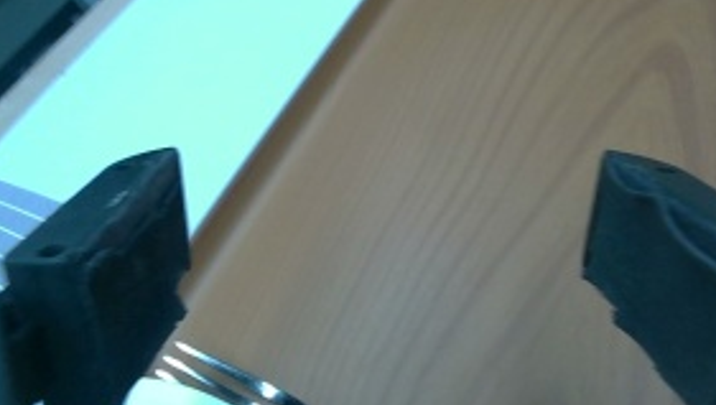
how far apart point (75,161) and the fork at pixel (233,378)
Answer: about 7.6 inches
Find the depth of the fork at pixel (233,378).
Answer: about 7.2 inches
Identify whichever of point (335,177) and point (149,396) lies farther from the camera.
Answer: point (335,177)
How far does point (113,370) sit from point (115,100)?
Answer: about 11.7 inches
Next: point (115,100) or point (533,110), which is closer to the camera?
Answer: point (533,110)
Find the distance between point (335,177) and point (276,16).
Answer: about 6.0 inches
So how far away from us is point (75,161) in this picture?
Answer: about 12.3 inches
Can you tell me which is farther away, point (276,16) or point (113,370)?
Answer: point (276,16)
